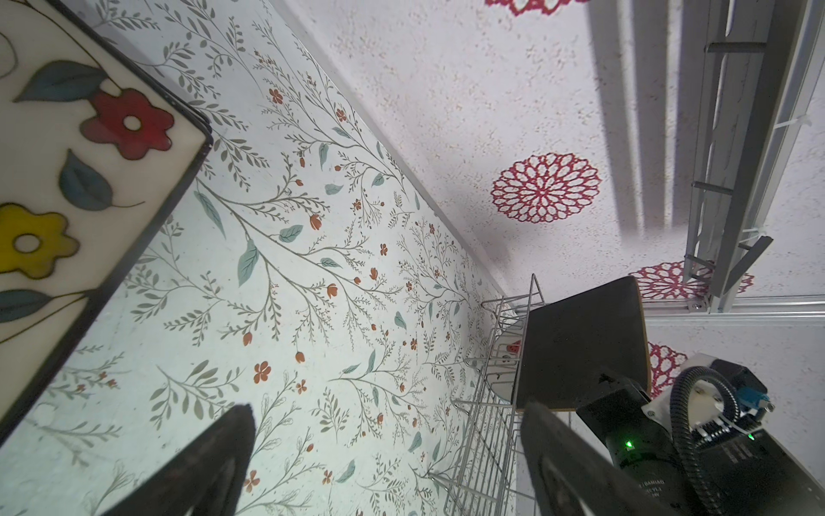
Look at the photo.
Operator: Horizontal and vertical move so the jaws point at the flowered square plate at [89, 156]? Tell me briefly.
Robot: Roughly 6.5 inches left and 2.4 inches up.
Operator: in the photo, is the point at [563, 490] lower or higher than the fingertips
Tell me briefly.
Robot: In the photo, the point at [563, 490] appears lower than the fingertips.
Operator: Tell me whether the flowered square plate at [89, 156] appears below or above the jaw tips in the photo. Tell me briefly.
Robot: In the photo, the flowered square plate at [89, 156] is above the jaw tips.
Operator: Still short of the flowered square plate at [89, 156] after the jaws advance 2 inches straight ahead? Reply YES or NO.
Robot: YES.
